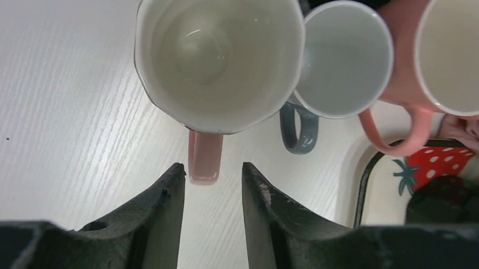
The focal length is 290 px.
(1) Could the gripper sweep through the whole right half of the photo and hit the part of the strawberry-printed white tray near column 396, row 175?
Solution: Yes.
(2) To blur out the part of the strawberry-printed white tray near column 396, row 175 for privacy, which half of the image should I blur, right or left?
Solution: Right.
